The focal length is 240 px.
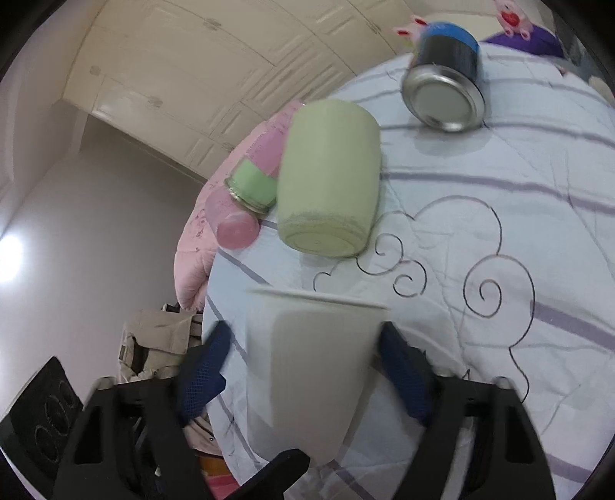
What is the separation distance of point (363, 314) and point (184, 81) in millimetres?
2002

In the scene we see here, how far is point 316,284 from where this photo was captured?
0.588 ft

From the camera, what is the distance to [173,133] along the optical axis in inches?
60.79

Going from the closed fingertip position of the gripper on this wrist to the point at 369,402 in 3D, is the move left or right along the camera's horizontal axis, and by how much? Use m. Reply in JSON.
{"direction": "right", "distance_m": 0.035}

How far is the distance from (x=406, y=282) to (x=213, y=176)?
151.7cm

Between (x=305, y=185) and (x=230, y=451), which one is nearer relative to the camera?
(x=305, y=185)

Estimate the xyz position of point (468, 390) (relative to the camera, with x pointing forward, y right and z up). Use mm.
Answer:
(60, 59, -45)

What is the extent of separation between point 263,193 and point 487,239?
22.2 cm

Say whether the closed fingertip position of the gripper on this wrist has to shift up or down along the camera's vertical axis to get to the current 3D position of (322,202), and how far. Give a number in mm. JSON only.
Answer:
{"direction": "up", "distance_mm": 71}

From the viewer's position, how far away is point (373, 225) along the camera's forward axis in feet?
0.530

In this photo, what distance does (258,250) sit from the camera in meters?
0.264

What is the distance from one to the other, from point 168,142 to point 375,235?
6.995 feet

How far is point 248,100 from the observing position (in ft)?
4.758

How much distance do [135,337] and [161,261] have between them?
1.956 meters

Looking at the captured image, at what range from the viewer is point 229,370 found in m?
0.214

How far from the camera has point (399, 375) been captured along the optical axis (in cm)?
8.3

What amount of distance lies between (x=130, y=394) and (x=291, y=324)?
7.0 centimetres

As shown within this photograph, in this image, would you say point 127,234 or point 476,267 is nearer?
point 476,267

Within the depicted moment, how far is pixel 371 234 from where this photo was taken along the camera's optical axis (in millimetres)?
160

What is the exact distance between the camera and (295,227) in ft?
0.456

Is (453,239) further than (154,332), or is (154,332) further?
(154,332)

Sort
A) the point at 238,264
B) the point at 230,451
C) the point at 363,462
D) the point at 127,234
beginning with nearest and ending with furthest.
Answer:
the point at 363,462 < the point at 230,451 < the point at 238,264 < the point at 127,234

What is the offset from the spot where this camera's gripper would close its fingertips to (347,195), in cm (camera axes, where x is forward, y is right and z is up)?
(0.2, 2.4, 7.6)

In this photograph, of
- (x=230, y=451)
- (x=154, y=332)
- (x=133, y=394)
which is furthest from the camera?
(x=154, y=332)

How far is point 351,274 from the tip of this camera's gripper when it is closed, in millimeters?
53

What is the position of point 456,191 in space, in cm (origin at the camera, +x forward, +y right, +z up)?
(12.1, 9.5, 4.5)

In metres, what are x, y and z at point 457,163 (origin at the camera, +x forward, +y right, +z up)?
(0.125, 0.104, 0.068)
